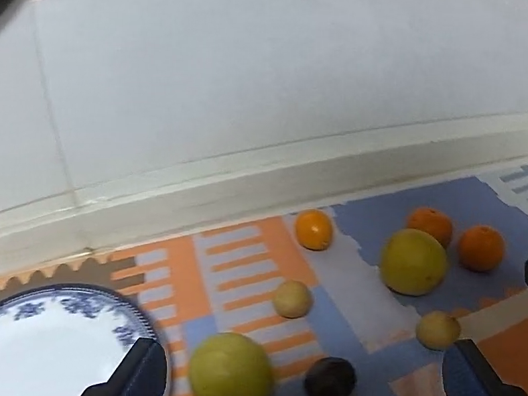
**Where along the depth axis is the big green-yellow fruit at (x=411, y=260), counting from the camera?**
280 mm.

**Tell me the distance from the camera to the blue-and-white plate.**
242 mm.

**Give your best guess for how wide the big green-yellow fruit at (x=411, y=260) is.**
48 mm.

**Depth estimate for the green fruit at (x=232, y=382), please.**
204 mm.

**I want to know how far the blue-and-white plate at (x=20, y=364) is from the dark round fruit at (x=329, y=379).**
226 mm.

